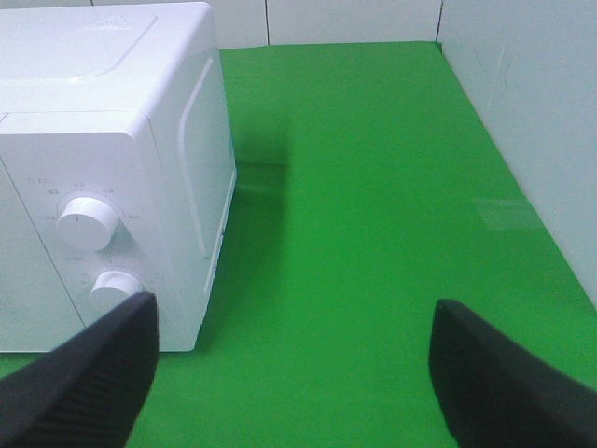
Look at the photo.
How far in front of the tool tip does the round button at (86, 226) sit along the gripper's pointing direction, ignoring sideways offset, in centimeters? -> 19.5 centimeters
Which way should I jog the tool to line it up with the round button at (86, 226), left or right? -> left
